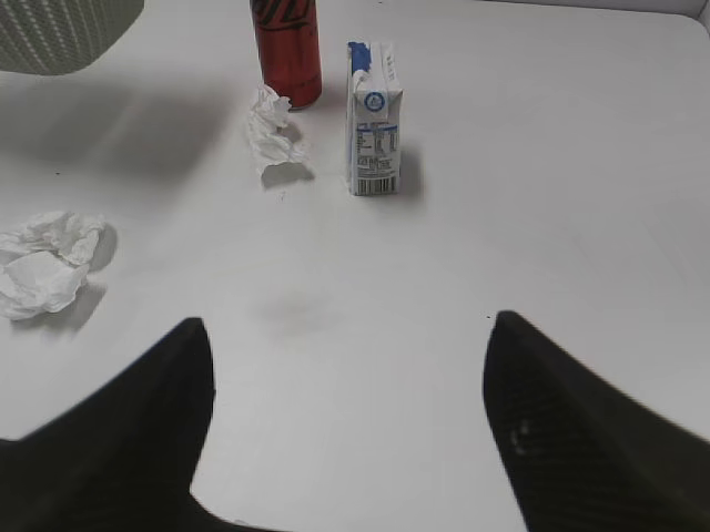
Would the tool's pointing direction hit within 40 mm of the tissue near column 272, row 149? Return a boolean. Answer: False
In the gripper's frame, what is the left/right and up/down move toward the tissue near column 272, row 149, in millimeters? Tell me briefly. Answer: Shift 61 mm to the left and 43 mm down.
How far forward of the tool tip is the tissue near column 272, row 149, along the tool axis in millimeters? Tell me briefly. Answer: About 356 mm along the axis.
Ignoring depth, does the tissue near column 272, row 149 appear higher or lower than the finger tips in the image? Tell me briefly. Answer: The tissue near column 272, row 149 is higher in the image.
